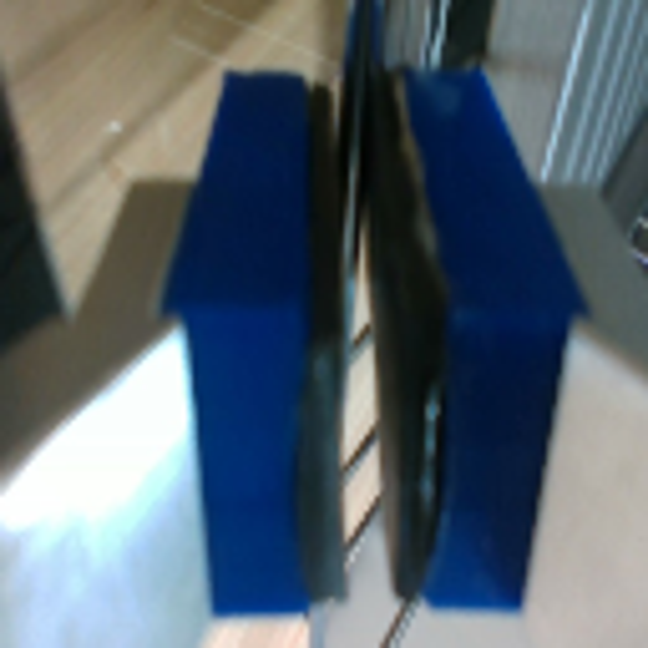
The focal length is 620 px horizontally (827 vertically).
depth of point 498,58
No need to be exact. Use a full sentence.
Point 498,58 is at a depth of 28 centimetres.
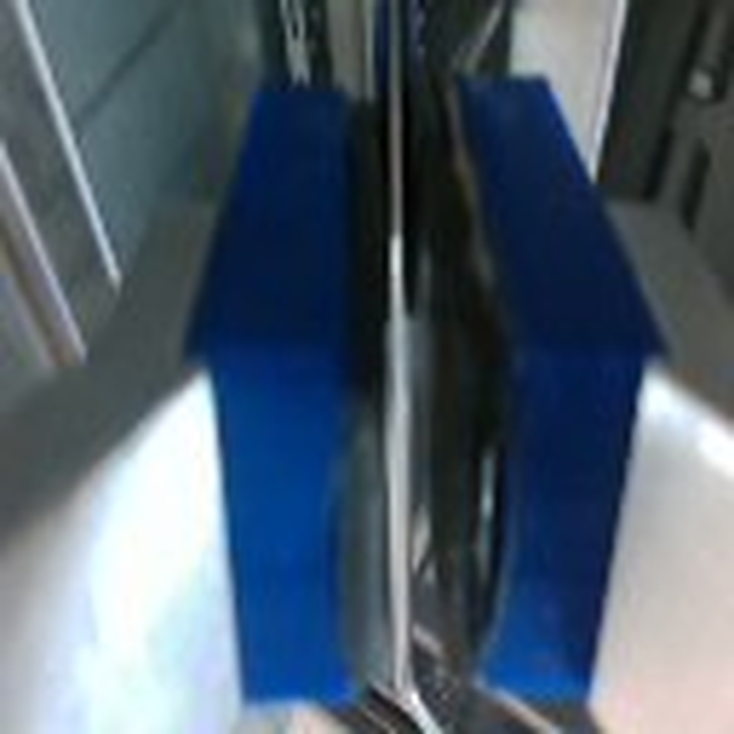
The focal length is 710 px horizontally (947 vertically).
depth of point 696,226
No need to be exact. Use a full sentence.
Point 696,226 is at a depth of 20 centimetres.
